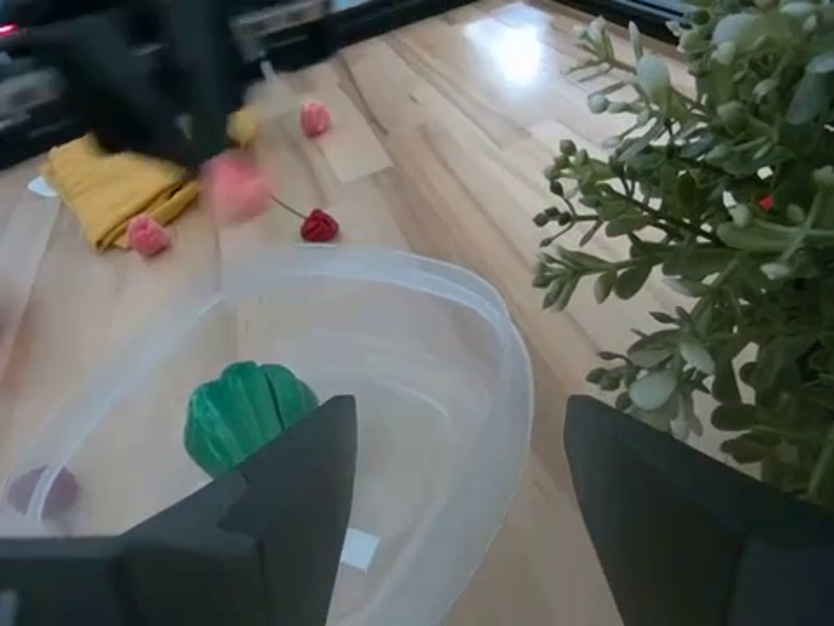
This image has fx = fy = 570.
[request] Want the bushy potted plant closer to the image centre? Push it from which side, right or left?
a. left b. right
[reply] b. right
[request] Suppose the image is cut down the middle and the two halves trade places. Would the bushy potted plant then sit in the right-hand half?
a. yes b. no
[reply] b. no
